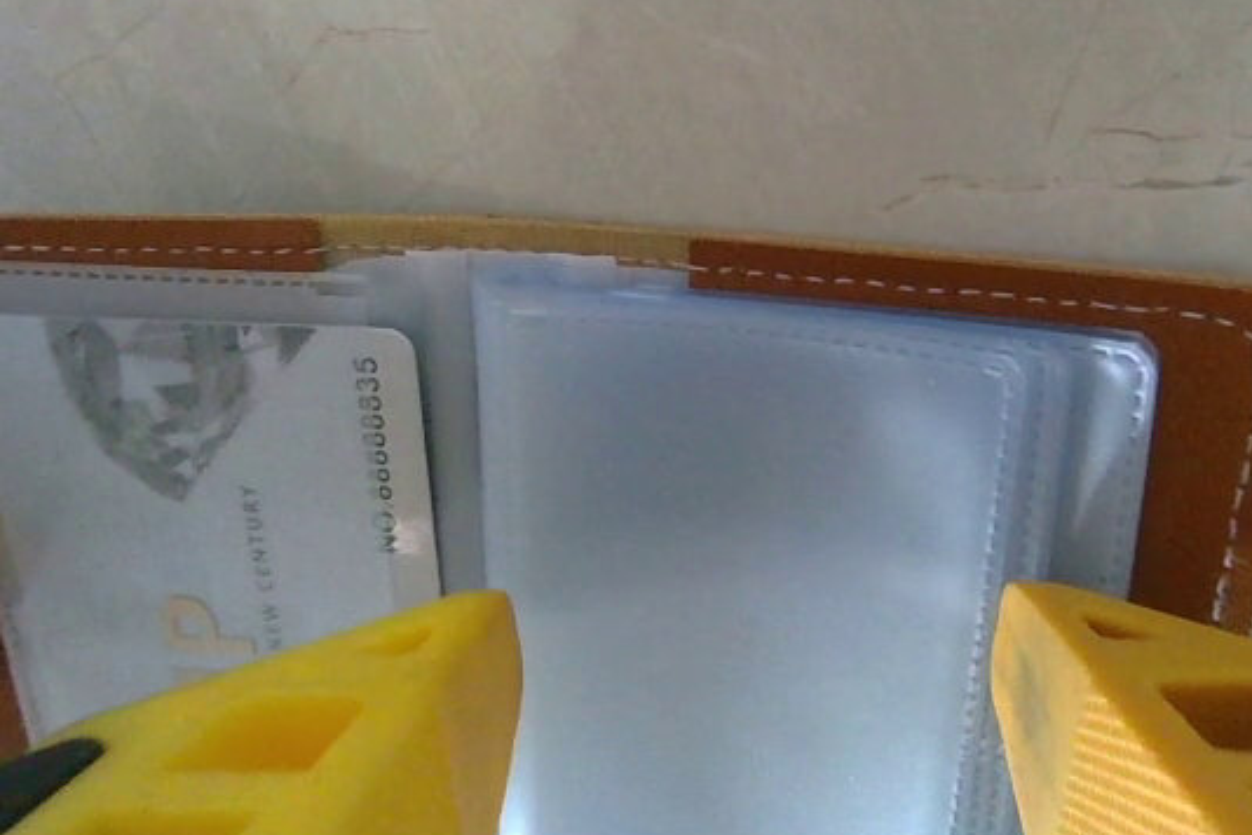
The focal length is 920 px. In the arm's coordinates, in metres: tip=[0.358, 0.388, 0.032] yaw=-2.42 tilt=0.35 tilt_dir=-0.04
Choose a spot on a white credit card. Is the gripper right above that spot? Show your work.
White credit card: at (216, 500)
Spot straight below the gripper: (768, 606)
Error right in the picture ≈ -0.066 m
Error up in the picture ≈ 0.008 m
Picture right, in the arm's axes = (cos(yaw), sin(yaw)) = (cos(-2.42), sin(-2.42)) = (-0.751, -0.661)
Picture up, in the arm's axes = (-sin(yaw), cos(yaw)) = (0.661, -0.751)
Move = error right · picture right + error up · picture up = -0.066 · (-0.751, -0.661) + 0.008 · (0.661, -0.751) = (0.055, 0.038) m
Target = tip + move = (0.358, 0.388) + (0.055, 0.038) = (0.413, 0.426) m
Distance to move = √(0.055² + 0.038²) = 0.067 m
Lined up (within 0.02 m)? 0.067 ≥ 0.02, so no
